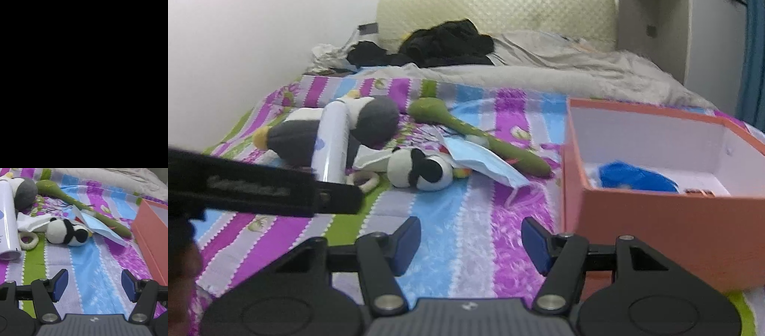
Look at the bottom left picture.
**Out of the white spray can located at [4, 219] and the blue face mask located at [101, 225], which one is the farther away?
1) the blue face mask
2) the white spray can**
1

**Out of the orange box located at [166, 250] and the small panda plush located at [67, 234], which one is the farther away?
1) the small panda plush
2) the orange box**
1

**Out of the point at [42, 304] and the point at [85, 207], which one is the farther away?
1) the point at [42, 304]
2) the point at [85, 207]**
2

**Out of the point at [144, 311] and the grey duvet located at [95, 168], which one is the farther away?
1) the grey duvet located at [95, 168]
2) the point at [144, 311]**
1

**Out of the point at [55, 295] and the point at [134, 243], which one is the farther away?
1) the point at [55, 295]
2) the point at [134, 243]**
2

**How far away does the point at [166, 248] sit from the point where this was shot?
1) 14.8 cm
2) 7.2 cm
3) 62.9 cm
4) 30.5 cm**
4

